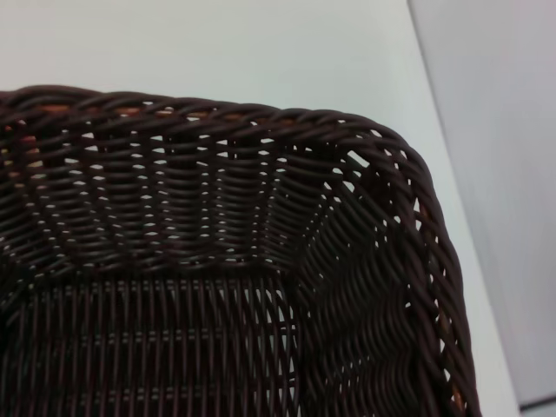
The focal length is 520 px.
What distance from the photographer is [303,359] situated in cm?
29.8

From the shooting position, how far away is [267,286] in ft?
1.037

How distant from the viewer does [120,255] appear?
292 mm

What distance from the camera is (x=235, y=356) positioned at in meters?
0.292

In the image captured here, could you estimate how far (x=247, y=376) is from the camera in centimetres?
28.9

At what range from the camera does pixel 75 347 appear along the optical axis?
11.04 inches

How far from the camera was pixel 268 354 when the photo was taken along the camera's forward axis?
0.976 feet

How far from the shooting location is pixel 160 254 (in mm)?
294

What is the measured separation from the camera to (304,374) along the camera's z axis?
29.4 cm
